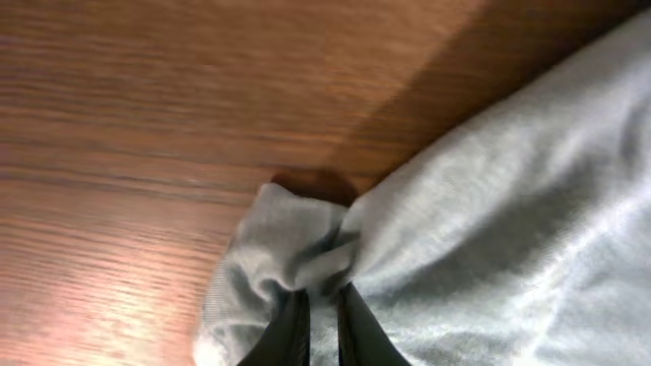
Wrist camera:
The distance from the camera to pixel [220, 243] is 10.0 centimetres.
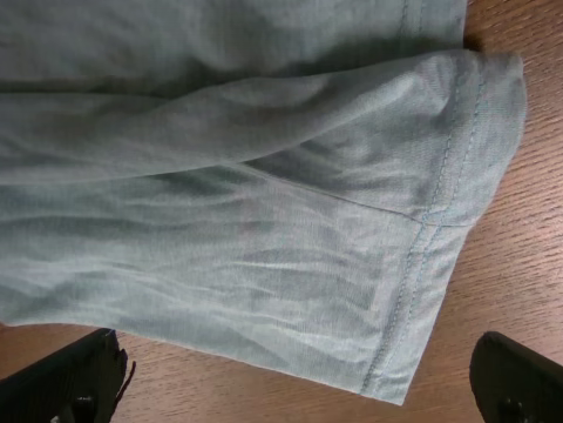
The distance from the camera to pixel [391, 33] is 13.1 centimetres.
